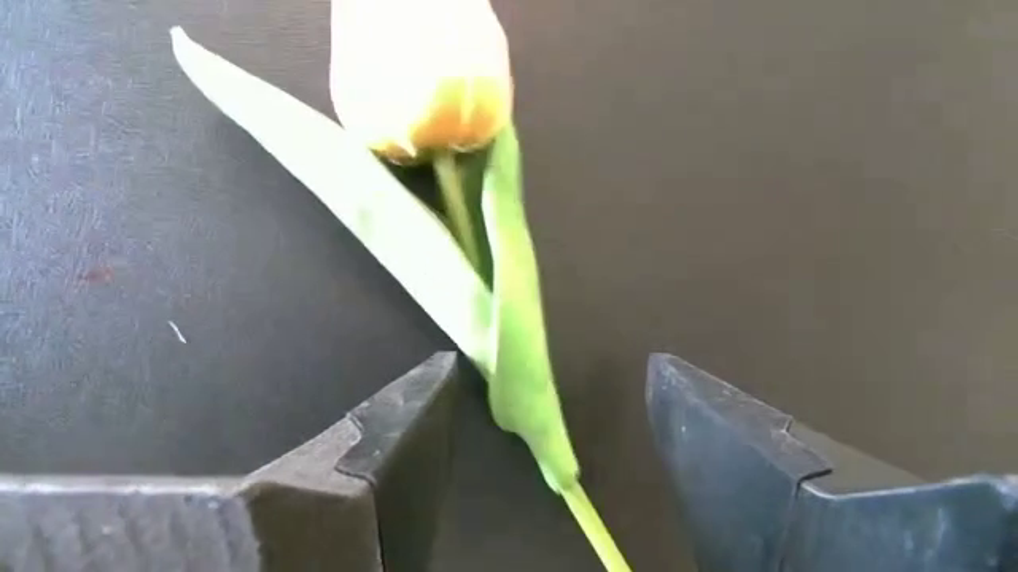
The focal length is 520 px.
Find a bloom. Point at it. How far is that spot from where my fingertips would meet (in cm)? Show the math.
Where the fingertips would meet: pixel (560, 380), depth ≈ 11.0 cm
Bloom: pixel (422, 72), depth ≈ 9.3 cm
Ahead = object depth - fingertip depth = 9.3 - 11.0 = -1.7 cm
Right of the fingertips ≈ -2.7 cm
Down from the fingertips ≈ -5.9 cm
Distance = √(ahead² + right² + down²) = √((-1.7)² + (-2.7)² + (-5.9)²) = 6.7 cm
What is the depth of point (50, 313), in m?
0.105
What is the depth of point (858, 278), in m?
0.144
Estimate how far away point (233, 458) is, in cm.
11.0
